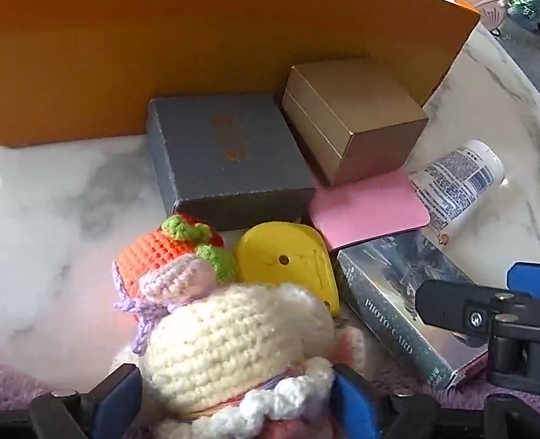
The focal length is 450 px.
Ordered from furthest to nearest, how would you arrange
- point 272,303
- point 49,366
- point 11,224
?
point 11,224 > point 49,366 > point 272,303

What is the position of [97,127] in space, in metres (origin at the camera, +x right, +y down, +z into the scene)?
(-0.099, -0.055, 0.242)

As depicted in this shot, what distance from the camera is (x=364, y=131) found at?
21.4cm

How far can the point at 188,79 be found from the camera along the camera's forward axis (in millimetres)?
233

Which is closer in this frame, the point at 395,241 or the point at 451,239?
the point at 395,241

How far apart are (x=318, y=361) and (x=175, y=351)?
43mm

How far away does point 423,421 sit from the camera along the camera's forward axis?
0.290 ft

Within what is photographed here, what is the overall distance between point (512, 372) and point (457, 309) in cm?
5.0

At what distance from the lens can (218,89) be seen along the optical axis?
246 mm

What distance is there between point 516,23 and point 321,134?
8.507ft

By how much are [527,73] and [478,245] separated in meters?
1.835

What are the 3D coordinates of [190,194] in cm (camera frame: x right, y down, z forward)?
(-3.5, -1.2, 19.9)

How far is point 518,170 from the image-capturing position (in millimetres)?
371

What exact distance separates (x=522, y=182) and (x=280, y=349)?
335mm

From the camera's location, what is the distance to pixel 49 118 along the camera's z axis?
224mm

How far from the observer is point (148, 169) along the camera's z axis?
0.803ft

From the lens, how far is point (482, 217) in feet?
1.022

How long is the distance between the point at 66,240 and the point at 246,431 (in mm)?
140

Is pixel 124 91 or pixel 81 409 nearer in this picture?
pixel 81 409

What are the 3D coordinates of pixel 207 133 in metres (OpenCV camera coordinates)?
(-0.031, -0.044, 0.224)

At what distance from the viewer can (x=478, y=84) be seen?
1.471 feet

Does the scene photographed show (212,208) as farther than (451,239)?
No

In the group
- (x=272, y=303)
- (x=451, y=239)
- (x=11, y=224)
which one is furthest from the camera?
(x=451, y=239)
